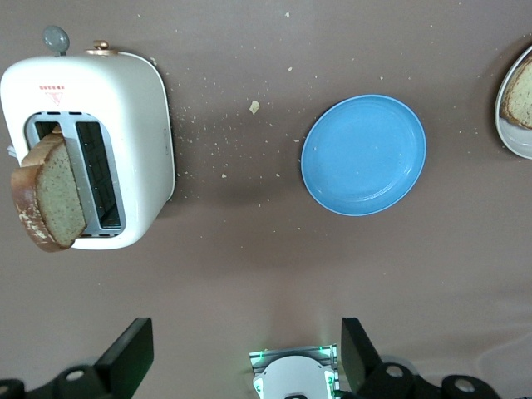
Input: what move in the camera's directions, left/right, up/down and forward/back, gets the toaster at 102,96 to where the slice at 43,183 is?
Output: Left: 4.5 centimeters; down: 8.9 centimeters; back: 2.1 centimeters.
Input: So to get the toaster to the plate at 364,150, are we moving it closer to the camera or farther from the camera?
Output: Farther.
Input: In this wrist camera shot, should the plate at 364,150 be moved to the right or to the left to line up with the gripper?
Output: Left.
